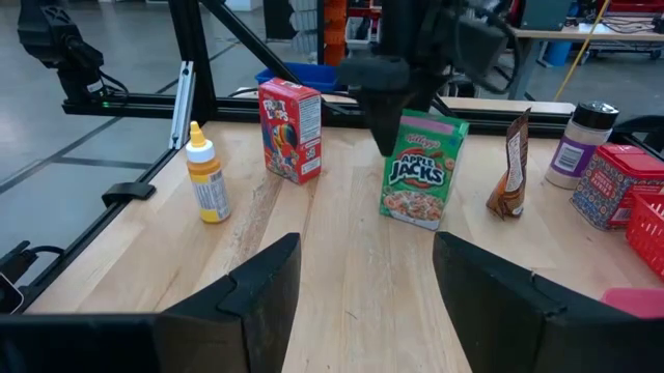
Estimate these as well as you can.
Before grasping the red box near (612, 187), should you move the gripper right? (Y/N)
Y
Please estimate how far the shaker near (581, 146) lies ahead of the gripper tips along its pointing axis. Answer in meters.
0.320 meters
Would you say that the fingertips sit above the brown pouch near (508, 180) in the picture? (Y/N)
N
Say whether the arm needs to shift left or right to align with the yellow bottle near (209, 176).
left
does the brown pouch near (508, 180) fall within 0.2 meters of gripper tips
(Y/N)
N
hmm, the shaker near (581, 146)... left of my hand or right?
right
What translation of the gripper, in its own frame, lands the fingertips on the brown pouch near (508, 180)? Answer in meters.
0.183 meters right, 0.066 meters down, 0.255 meters forward
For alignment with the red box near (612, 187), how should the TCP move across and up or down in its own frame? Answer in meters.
0.300 meters right, 0.072 meters down
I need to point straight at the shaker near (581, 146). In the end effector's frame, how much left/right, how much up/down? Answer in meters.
0.304 meters right, 0.042 meters down
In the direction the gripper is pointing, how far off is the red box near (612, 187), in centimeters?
25.3 centimeters
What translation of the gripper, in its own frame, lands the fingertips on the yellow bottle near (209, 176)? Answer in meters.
0.144 meters left, 0.057 meters down, 0.243 meters forward
